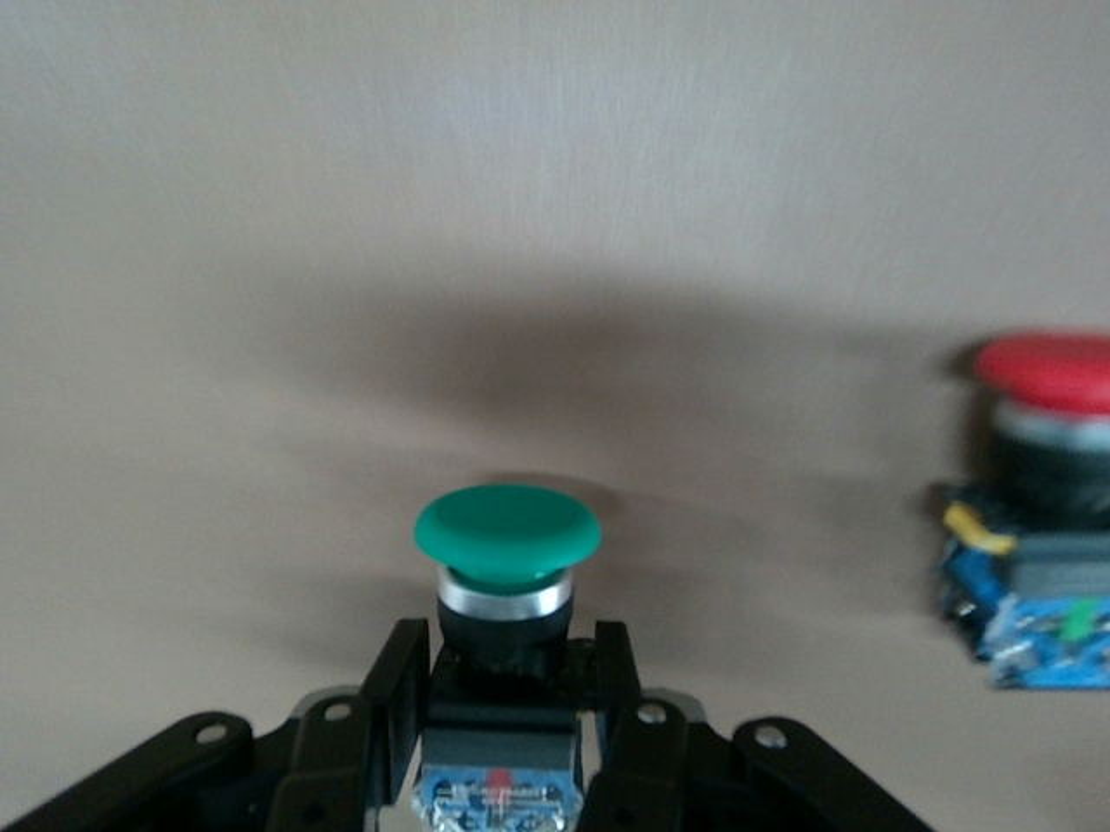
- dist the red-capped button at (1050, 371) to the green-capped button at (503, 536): 12.0 centimeters
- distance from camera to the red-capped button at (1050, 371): 13.9 centimeters
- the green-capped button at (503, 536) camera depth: 14.3 centimeters
